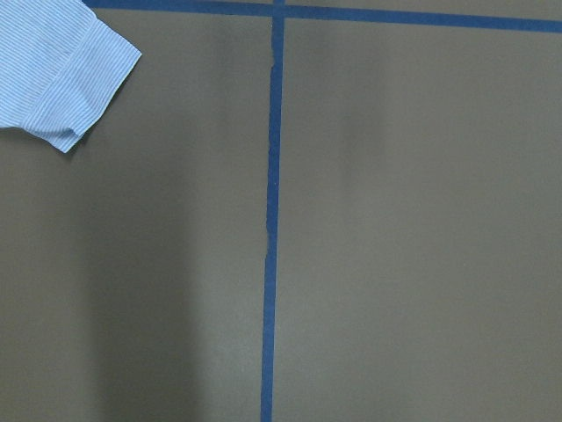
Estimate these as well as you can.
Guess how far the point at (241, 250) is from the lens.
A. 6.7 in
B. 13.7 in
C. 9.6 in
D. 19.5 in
B.
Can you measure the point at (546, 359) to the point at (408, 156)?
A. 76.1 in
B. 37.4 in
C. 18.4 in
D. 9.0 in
D.
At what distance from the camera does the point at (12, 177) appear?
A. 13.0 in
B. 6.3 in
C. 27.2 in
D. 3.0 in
A.
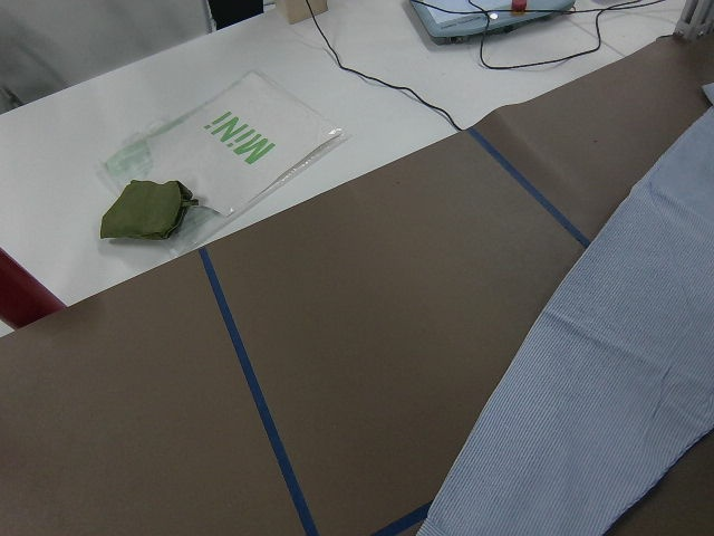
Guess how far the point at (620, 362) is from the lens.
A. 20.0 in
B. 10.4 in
A.
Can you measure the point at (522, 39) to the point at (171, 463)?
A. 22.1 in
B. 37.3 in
B.
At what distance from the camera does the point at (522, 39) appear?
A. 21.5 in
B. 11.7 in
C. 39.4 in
C.
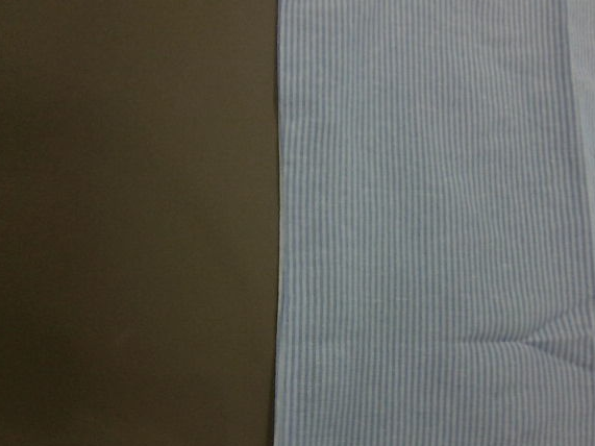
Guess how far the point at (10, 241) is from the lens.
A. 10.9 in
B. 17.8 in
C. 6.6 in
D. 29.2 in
C.
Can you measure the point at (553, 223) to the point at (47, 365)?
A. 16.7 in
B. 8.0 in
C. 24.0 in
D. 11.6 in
B.
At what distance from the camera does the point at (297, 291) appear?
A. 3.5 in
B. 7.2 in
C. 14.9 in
B.
